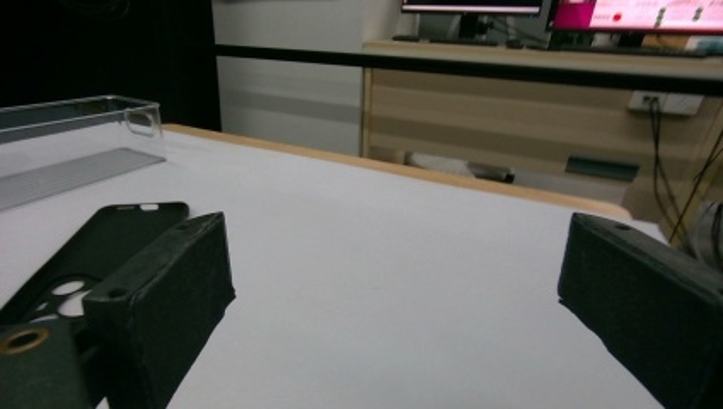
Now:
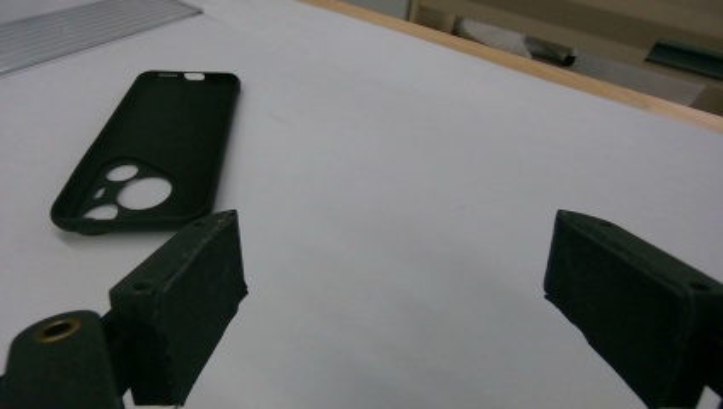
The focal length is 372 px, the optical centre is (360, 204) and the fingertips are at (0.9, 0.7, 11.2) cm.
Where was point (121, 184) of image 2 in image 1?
[65, 297]
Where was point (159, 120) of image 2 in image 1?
[111, 242]
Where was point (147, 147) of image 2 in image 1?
[96, 264]
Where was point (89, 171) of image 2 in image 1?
[35, 288]
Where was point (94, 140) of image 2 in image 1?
[44, 264]
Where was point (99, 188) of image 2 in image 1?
[43, 302]
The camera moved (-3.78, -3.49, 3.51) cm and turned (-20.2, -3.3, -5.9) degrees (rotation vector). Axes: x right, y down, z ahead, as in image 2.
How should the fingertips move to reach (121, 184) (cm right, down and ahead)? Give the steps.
In image 1: (65, 297)
Lens distortion: small
Without the rotation = (65, 297) rotated by (20.2, 3.3, 5.9) degrees = (100, 135)
Parallax in y = 135 - 184 = -49 px
Pixels from centre = 135 - 204 = -69 px
Depth = (focal length * move down - pixels from centre * move ahead) / parallax = (372 * (-3.49) - (-69) * 3.51) / (-49) = (-1298.28 - (-242.19)) / (-49) = -1056.09 / (-49) = 21.6 cm
Right of the camera = (x - centre x) * depth / focal length = (121 - 360) * 21.6 / 372 = -13.9 cm
Down from the camera = (y - centre y) * depth / focal length = (184 - 204) * 21.6 / 372 = -1.2 cm
From the fingertips = (right, down, depth) - fingertips = (-13.9, -1.2, 21.6) - (0.9, 0.7, 11.2) = (-14.8, -1.9, 10.4) cm
Would closing now pinch that exact spot? no
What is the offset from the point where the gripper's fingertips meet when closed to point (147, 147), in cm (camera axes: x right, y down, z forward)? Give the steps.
In image 1: (96, 264)
Lens distortion: small
Without the rotation = (96, 264) rotated by (20.2, 3.3, 5.9) degrees = (125, 106)
Parallax in y = 106 - 147 = -41 px
Pixels from centre = 106 - 204 = -98 px
Depth = (focal length * move down - pixels from centre * move ahead) / parallax = (372 * (-3.49) - (-98) * 3.51) / (-41) = (-1298.28 - (-343.98)) / (-41) = -954.3 / (-41) = 23.3 cm
Right of the camera: about -13.5 cm
Down from the camera: about -3.6 cm
From the fingertips = (right, down, depth) - fingertips = (-13.5, -3.6, 23.3) - (0.9, 0.7, 11.2) = (-14.4, -4.3, 12.1) cm
Would closing now pinch that exact spot? no
